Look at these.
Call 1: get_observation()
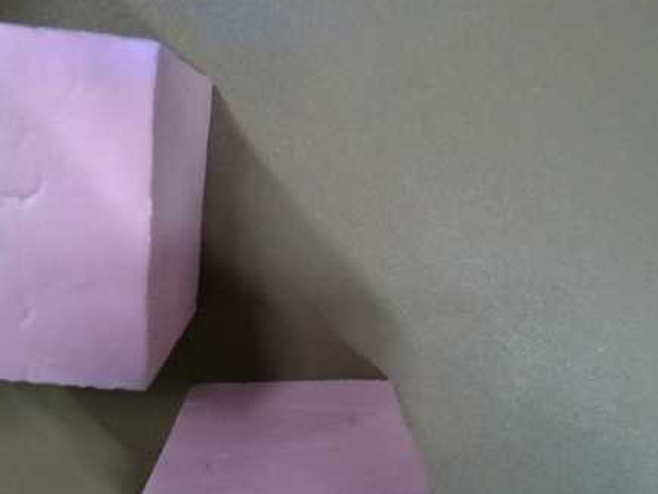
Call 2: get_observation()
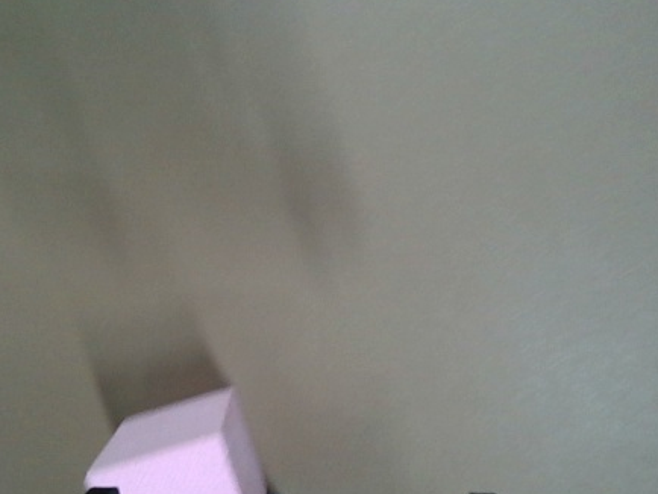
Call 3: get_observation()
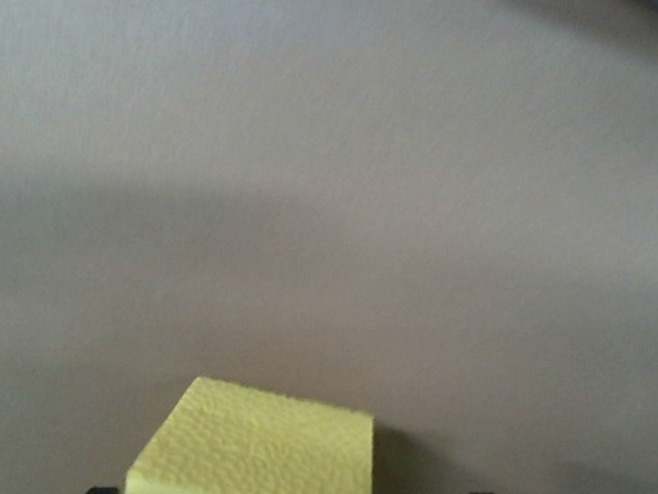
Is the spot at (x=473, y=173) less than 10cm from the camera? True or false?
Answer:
false
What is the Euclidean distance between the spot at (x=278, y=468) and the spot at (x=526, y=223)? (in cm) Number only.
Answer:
10.0
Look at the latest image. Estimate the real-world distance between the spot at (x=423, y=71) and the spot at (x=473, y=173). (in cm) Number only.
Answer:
3.2
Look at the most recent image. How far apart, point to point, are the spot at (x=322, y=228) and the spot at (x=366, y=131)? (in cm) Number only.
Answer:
3.1
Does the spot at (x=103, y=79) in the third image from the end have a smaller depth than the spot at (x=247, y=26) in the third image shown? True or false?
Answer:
true
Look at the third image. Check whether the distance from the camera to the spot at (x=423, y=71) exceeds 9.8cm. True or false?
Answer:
true
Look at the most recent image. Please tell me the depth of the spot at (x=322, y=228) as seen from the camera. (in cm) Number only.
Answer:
17.9
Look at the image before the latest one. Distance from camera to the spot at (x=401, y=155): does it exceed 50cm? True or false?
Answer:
false
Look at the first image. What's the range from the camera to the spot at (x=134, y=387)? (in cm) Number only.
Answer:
11.0
